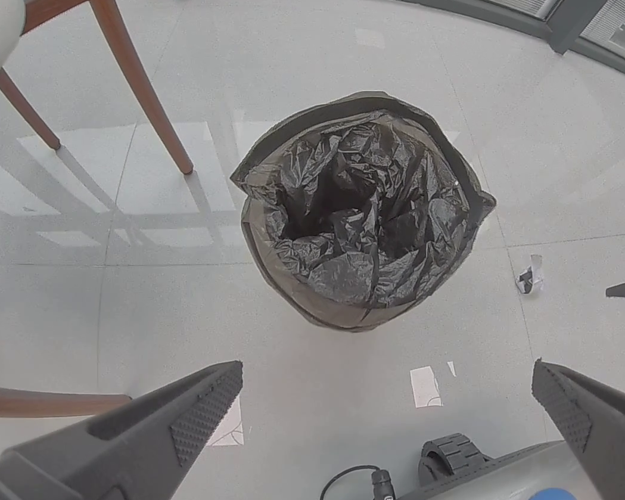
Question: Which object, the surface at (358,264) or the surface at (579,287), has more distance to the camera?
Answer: surface at (579,287)

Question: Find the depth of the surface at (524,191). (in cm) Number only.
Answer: 64.2

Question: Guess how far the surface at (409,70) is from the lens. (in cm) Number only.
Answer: 73.9

